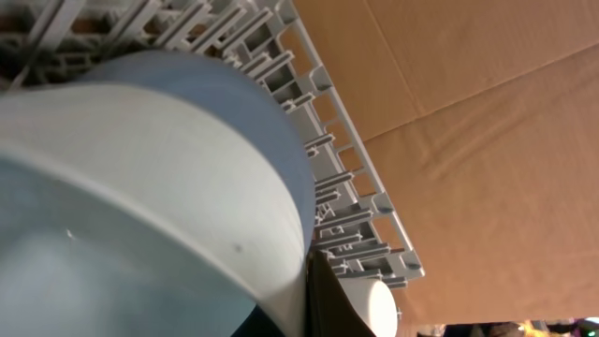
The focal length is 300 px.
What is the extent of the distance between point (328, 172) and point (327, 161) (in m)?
0.016

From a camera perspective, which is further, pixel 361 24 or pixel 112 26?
pixel 361 24

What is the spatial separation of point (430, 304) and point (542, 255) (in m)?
0.215

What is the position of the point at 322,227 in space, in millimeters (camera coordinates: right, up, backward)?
(37, -86, -439)

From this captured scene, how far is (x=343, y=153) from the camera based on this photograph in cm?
44.5

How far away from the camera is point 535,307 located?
19.87 inches

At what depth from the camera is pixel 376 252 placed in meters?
0.427

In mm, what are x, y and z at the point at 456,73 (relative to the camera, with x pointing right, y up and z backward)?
(218, 128, -412)

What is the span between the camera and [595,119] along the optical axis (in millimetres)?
371

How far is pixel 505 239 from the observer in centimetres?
47.7

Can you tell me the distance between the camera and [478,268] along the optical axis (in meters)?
0.516

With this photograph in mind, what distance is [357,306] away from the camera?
0.908 ft

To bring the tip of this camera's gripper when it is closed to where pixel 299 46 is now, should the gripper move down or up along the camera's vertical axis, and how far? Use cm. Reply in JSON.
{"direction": "up", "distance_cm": 19.6}

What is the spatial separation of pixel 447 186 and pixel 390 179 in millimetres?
88

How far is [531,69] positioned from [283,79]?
0.313 m

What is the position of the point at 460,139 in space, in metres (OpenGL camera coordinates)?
(0.241, 0.041, -0.444)

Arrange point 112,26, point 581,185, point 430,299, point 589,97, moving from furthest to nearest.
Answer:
point 430,299 → point 581,185 → point 589,97 → point 112,26

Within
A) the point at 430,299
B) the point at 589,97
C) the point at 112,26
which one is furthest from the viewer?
the point at 430,299

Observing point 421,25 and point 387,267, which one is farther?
point 387,267

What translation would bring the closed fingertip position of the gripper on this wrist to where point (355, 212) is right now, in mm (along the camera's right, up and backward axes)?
(83, -30, -336)

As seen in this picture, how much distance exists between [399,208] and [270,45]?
1.117ft

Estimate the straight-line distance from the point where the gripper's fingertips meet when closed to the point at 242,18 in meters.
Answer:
0.340

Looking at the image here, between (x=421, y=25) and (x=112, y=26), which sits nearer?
(x=112, y=26)

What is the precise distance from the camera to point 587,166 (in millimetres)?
394

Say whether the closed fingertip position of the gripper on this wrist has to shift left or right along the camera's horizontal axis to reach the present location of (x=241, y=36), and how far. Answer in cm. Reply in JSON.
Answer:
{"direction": "left", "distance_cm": 6.7}

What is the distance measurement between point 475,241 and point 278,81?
0.408 m

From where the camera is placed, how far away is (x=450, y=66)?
411 mm
